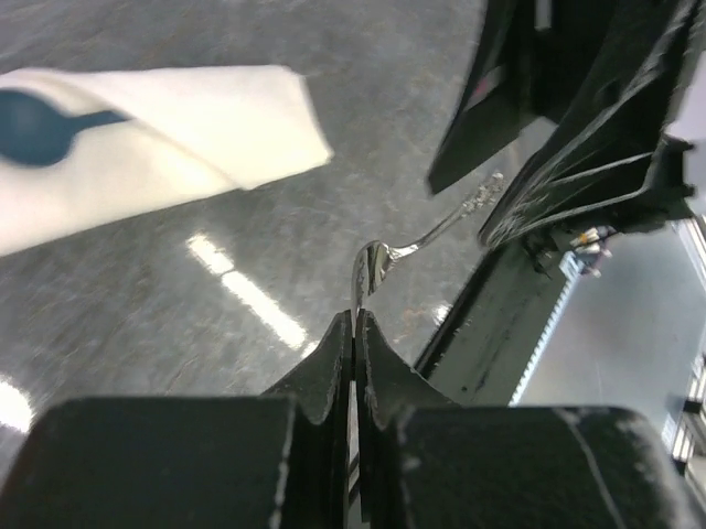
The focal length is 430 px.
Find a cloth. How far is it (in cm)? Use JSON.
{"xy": [212, 131], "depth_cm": 28.0}
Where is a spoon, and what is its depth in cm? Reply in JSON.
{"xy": [38, 135], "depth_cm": 22.8}
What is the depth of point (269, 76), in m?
0.312
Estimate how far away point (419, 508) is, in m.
0.029
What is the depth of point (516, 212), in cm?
19.9
